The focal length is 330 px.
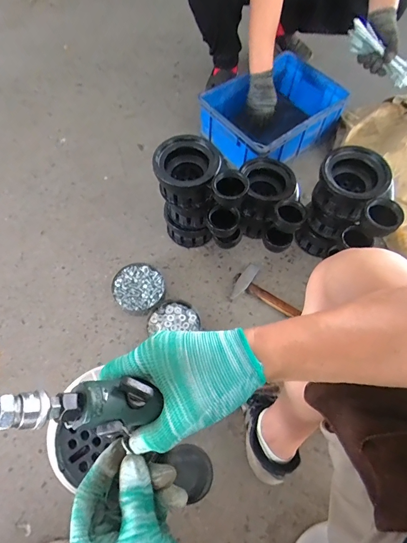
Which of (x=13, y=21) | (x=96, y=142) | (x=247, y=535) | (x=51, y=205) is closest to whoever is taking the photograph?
(x=247, y=535)

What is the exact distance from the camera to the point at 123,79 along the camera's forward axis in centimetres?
120.9

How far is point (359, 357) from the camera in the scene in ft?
0.915

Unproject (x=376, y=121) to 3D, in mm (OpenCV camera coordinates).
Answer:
(544, -469, 1037)

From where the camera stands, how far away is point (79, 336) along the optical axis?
31.66 inches

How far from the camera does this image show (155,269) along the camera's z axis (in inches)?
33.89

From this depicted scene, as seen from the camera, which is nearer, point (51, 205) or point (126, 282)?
point (126, 282)

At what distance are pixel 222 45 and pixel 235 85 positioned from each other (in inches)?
6.28

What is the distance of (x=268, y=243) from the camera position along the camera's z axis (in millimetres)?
824

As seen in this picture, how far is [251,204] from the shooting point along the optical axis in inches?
31.99

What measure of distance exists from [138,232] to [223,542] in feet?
2.420

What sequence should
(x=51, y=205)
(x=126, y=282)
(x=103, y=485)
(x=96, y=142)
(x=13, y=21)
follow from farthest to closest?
(x=13, y=21) → (x=96, y=142) → (x=51, y=205) → (x=126, y=282) → (x=103, y=485)

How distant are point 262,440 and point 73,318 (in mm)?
520

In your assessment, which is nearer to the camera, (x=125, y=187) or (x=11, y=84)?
(x=125, y=187)

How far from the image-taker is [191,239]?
2.898ft

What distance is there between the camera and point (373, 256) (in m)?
0.384

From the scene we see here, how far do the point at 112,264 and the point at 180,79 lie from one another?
2.678 ft

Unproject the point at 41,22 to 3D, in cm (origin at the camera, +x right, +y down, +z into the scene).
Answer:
(-66.0, -101.2, 134.1)

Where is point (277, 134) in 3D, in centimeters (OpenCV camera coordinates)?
(24.2, -44.7, 107.8)

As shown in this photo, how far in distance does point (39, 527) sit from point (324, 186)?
89.5 centimetres

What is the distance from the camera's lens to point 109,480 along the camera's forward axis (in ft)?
0.891

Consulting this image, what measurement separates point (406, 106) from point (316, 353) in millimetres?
1113

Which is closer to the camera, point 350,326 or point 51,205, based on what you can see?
point 350,326
